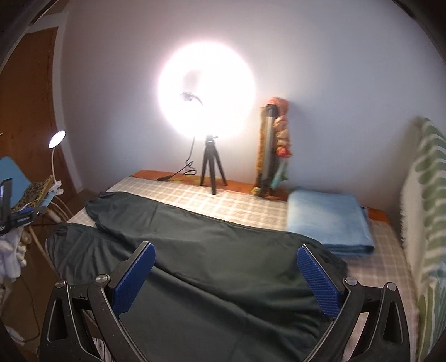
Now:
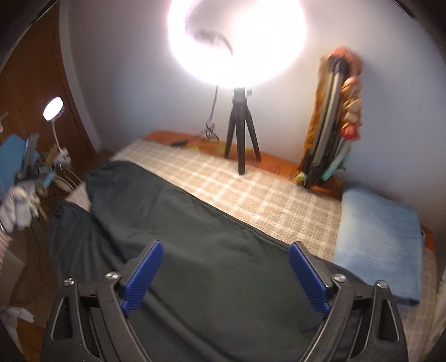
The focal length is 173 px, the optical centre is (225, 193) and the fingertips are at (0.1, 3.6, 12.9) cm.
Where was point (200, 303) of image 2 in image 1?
[198, 266]
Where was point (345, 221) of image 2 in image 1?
[290, 209]
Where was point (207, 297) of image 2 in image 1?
[202, 262]
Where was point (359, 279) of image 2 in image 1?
[308, 239]
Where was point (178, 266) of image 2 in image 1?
[179, 247]
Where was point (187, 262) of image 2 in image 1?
[185, 244]
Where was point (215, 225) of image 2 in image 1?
[200, 223]
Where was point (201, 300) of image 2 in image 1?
[199, 264]
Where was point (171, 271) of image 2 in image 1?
[174, 251]
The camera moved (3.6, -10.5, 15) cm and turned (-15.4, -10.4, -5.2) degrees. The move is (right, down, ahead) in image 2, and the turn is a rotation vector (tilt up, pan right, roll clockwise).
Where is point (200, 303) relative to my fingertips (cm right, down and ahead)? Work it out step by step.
In image 1: (198, 266)
Lens distortion: too large to triangulate
Depth ≈ 21.0 cm
Right of the camera ≈ -3.6 cm
Down from the camera ≈ 15.8 cm
Offset = (right, down, depth) - fingertips = (-3.6, 15.8, 21.0) - (0.1, 3.6, 12.9) = (-3.7, 12.2, 8.1) cm
If I closed now, would that point be between the fingertips? no
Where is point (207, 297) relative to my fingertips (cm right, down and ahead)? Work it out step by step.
In image 1: (202, 262)
Lens distortion: too large to triangulate
Depth ≈ 21.6 cm
Right of the camera ≈ -2.6 cm
Down from the camera ≈ 15.1 cm
Offset = (right, down, depth) - fingertips = (-2.6, 15.1, 21.6) - (0.1, 3.6, 12.9) = (-2.7, 11.5, 8.7) cm
If I closed now, would that point be between the fingertips? no
